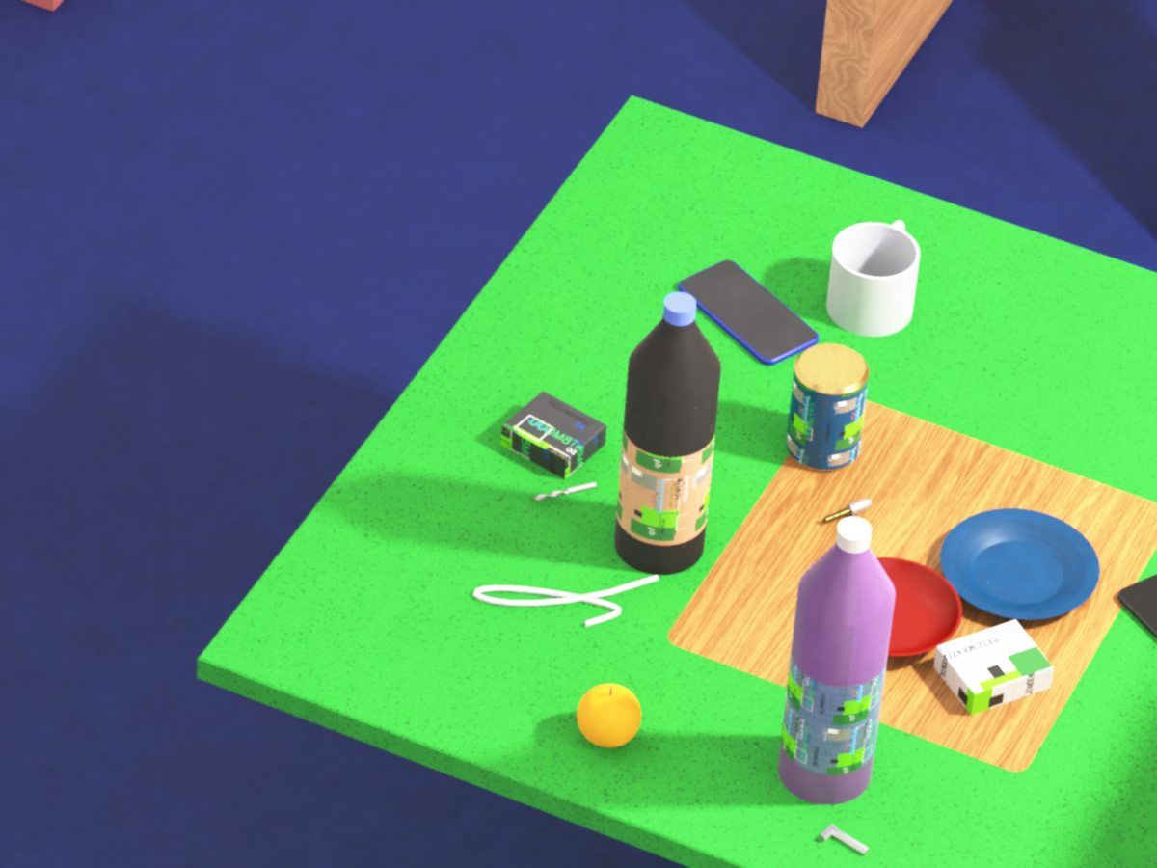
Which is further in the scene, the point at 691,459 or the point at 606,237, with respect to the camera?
the point at 606,237

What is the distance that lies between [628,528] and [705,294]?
40.4 cm

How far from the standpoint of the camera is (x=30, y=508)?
5.82 meters

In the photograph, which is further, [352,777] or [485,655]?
[352,777]

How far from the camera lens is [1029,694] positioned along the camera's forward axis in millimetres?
4811

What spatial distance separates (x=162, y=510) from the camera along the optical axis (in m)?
5.83

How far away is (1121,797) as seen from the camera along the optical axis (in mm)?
4720

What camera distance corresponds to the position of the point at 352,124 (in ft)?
20.88

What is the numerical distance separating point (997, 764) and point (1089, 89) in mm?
1925

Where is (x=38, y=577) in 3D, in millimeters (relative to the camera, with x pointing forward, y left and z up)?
(5738, 611, -162)

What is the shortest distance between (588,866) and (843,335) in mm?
679

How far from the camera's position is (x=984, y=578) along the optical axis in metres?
4.92

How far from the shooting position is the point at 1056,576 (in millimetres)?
4929

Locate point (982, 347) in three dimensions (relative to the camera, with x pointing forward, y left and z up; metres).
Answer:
(5.179, -0.413, 0.088)

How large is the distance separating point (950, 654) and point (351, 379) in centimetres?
138.3

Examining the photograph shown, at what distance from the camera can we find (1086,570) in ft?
16.16

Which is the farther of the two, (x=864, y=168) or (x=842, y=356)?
(x=864, y=168)
